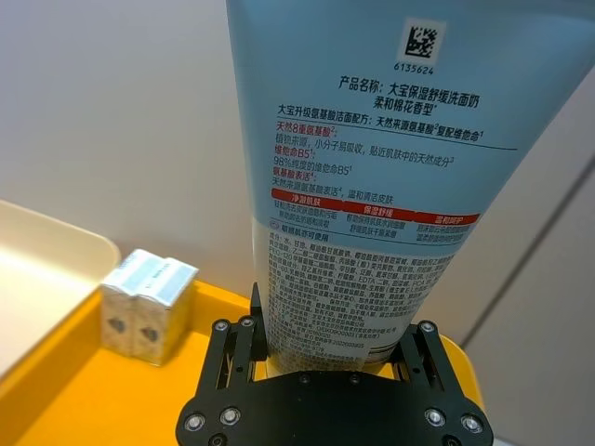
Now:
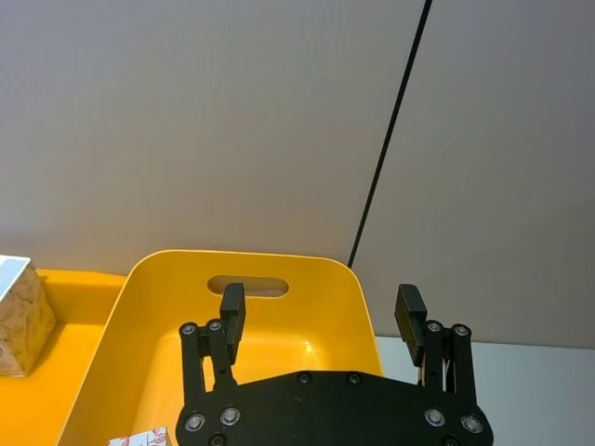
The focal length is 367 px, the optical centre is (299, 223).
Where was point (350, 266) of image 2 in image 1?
[462, 347]
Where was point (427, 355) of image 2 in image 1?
on the gripper
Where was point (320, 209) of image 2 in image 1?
[450, 288]
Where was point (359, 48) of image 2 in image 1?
[530, 167]
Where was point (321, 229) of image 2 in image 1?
[445, 305]
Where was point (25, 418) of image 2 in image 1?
[155, 402]
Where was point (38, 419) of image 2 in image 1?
[165, 406]
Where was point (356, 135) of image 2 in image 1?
[505, 233]
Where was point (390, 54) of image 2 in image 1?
[557, 177]
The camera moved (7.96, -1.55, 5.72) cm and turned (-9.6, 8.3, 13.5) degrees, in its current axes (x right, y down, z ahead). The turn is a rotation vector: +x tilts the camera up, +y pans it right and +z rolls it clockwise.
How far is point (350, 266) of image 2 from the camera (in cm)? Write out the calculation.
Same point in image 1: (462, 347)
Lens distortion: small
Corrected for the turn = (462, 347) rotated by (9.6, -8.3, -13.5) degrees = (413, 246)
Parallax in x = 413 − 350 = 63 px
Pixels from centre = 413 − 299 = 114 px
Depth = (focal length × move right − pixels from centre × move ahead) / parallax = (367 × 7.96 − 114 × 5.72) / 63 = (2921.32 − 652.08) / 63 = 2269.24 / 63 = 36.0 cm
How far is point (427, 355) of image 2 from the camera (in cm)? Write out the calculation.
Same point in image 1: it moves with the camera, so can't triangulate
Depth by eye ≈ 14.0 cm
